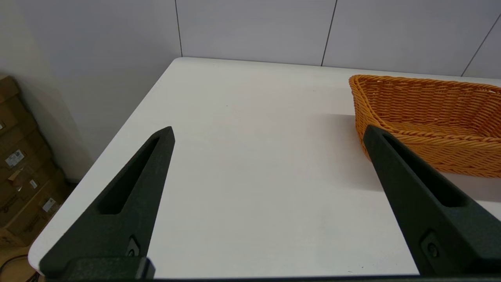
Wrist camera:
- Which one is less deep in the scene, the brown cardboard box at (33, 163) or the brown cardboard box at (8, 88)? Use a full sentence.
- Between the brown cardboard box at (33, 163) and the brown cardboard box at (8, 88), the lens is nearest to the brown cardboard box at (8, 88).
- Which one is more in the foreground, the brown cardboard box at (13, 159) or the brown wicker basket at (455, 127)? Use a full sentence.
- Of the brown cardboard box at (13, 159) and the brown wicker basket at (455, 127), the camera is closer to the brown wicker basket.
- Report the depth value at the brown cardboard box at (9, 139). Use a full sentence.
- In camera coordinates, the brown cardboard box at (9, 139) has a depth of 866mm.
